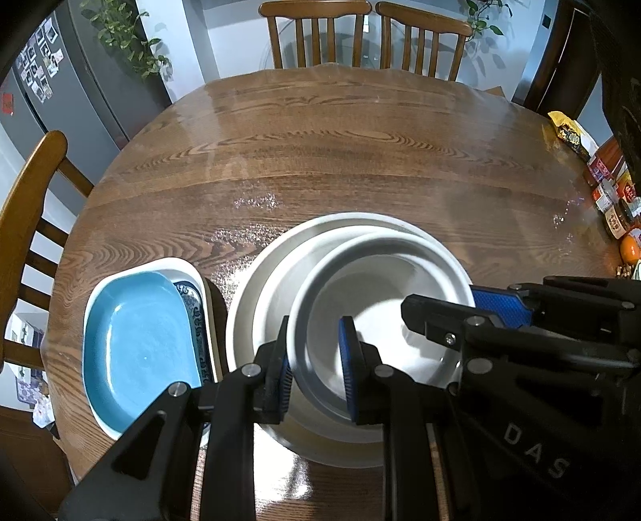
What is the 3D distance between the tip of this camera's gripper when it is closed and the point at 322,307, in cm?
2.7

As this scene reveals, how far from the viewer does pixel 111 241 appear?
0.21 m

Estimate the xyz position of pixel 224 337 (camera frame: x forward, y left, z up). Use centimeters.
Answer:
(17.2, 7.5, -5.8)

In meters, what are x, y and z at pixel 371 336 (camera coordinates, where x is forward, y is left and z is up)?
(0.120, -0.026, -0.038)

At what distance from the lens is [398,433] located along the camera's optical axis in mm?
48

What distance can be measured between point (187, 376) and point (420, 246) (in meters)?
0.17

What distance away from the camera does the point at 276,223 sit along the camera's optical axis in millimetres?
215

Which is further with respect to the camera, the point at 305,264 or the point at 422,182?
the point at 422,182

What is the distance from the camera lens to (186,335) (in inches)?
6.02

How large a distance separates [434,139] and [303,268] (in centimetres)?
27.0

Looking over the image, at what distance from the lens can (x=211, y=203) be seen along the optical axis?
22.9 centimetres

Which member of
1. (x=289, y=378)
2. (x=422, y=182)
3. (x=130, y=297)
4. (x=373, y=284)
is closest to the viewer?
(x=289, y=378)

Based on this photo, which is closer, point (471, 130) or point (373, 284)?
point (373, 284)

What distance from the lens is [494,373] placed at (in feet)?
0.15

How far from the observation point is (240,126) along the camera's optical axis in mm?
287

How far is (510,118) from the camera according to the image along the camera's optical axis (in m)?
0.33

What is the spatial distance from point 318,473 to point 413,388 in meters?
0.13

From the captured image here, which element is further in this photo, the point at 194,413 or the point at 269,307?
the point at 269,307

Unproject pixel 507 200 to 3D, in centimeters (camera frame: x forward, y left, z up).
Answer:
(22.8, -22.5, 7.4)

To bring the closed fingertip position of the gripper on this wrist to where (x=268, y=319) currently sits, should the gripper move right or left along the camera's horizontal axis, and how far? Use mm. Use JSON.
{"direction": "left", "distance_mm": 27}

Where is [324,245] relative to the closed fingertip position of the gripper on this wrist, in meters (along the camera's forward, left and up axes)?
(0.000, -0.002, 0.043)

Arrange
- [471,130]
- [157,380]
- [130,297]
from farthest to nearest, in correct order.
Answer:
[471,130], [130,297], [157,380]

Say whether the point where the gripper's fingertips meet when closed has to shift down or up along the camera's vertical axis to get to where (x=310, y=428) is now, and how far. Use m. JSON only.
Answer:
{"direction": "down", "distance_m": 0.038}

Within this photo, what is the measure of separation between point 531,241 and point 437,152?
0.16 meters

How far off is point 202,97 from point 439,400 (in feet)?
1.73

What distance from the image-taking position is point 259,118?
0.29 meters

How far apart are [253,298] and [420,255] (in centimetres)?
8.8
